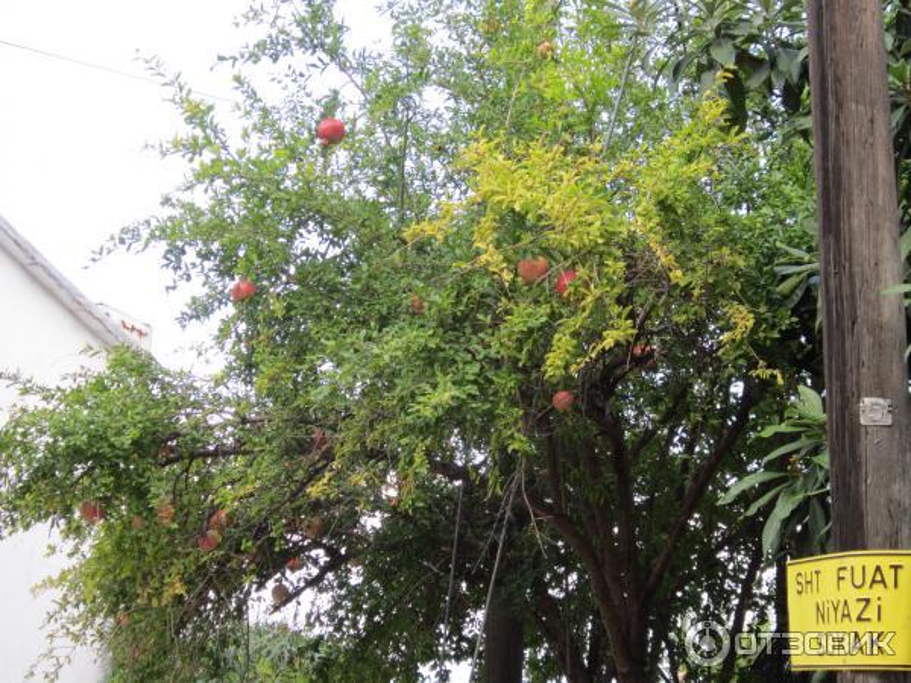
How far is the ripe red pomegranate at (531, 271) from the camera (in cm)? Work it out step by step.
Endpoints: (517, 268), (549, 268)
Real size: about 15.1 cm
Apparent size = 549 - 517 = 32 px
Focal length: about 1210 px
Depth = focal length * real size / apparent size = 1210 * 15.1 / 32 = 571.0 cm
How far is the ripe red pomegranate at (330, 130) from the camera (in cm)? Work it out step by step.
Endpoints: (315, 131), (346, 131)
Real size: about 16.5 cm
Apparent size = 346 - 315 = 31 px
Depth = focal length * real size / apparent size = 1210 * 16.5 / 31 = 644.0 cm
